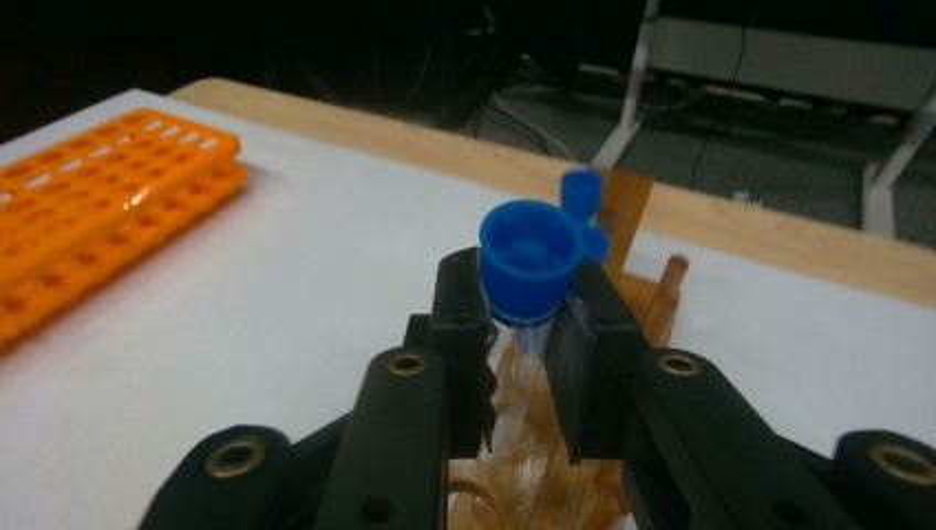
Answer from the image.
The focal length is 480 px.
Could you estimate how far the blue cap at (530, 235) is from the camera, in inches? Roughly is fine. 3 in
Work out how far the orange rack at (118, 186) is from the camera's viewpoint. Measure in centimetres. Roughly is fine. 33 cm
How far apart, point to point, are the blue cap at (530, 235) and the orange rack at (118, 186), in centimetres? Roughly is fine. 35 cm
